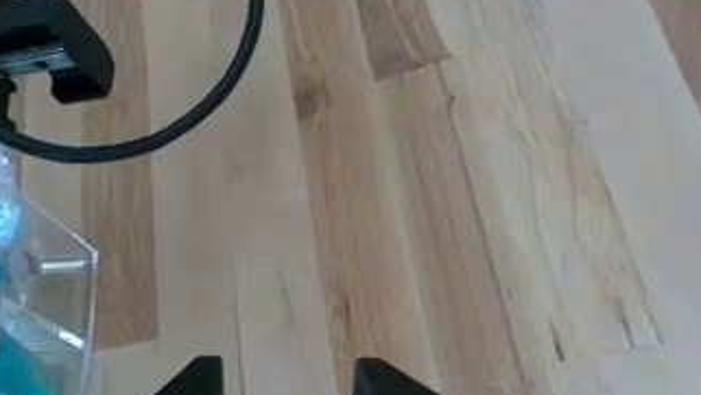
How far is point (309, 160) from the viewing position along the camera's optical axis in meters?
0.374

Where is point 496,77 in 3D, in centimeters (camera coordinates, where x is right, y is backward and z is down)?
(6.9, -37.2, -5.8)

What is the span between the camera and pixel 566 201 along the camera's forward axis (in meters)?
0.334

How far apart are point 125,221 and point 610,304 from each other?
24.3cm

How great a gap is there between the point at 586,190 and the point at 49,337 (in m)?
0.261

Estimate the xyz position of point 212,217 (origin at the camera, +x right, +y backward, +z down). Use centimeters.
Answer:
(-7.3, -37.2, 1.0)

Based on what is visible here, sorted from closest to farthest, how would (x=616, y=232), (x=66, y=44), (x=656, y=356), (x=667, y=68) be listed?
1. (x=66, y=44)
2. (x=656, y=356)
3. (x=616, y=232)
4. (x=667, y=68)

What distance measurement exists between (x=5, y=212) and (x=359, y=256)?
175 mm

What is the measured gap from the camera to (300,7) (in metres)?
0.424

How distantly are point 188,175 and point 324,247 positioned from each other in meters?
0.093

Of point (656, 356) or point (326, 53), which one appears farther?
point (326, 53)

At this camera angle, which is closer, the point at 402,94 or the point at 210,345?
the point at 210,345

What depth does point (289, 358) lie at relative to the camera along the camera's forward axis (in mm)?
327

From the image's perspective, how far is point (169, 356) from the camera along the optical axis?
34.0 centimetres

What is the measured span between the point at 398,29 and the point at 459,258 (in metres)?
0.137

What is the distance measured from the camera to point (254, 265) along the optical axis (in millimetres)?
353

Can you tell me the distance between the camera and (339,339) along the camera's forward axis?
1.071ft

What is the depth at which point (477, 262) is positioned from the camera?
0.330 metres

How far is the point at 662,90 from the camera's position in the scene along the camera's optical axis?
0.349 metres

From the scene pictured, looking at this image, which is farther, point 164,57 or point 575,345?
point 164,57

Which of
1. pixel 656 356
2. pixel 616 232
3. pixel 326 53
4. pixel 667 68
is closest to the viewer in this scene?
pixel 656 356

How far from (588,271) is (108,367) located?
0.753 ft

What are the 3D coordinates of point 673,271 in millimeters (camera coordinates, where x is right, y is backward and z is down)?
(128, -311, 31)
